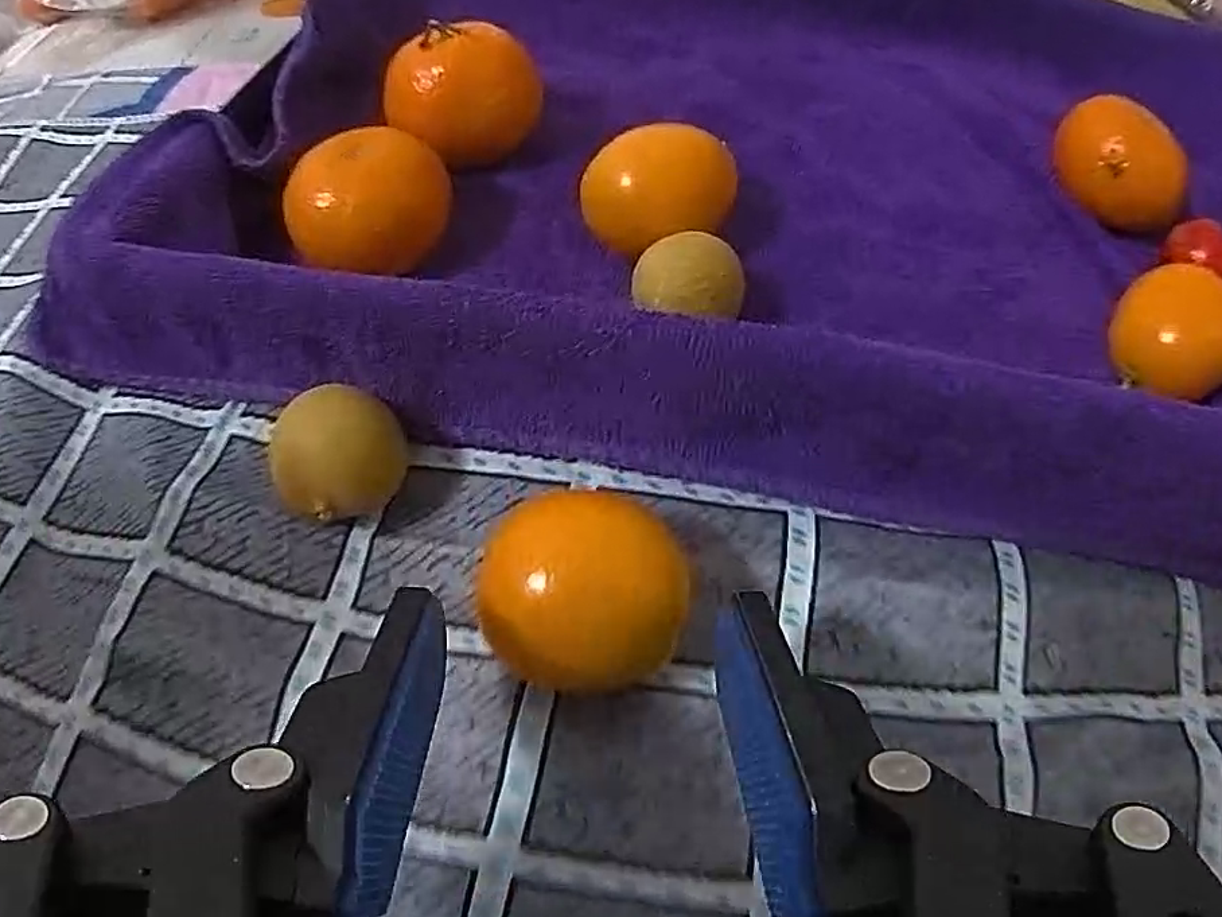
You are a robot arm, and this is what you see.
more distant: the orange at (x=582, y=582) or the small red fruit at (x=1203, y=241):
The small red fruit
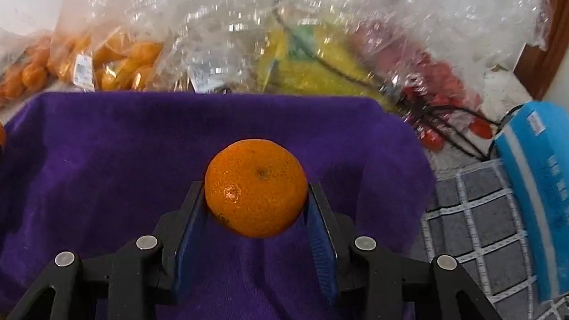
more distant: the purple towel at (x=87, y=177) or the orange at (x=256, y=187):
The purple towel
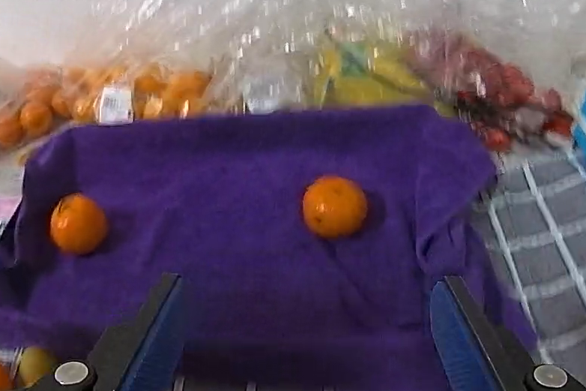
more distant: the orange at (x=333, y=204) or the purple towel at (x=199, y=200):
The purple towel
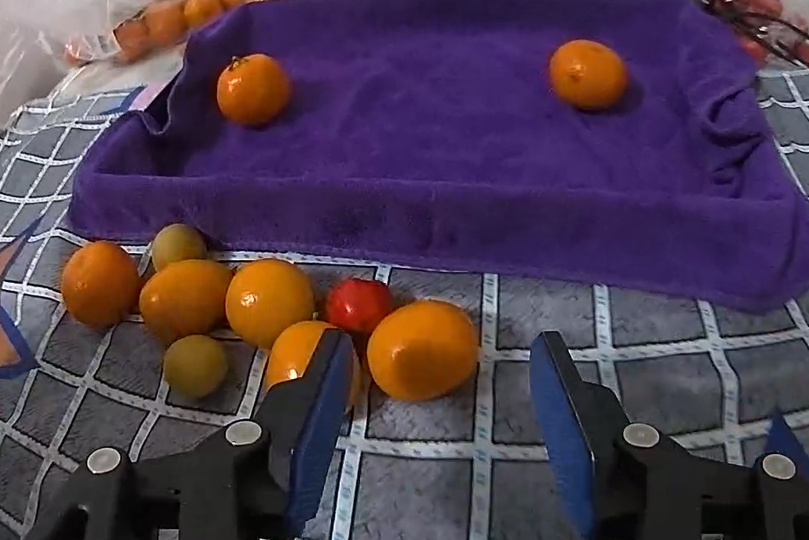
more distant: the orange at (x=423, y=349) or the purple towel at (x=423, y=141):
The purple towel
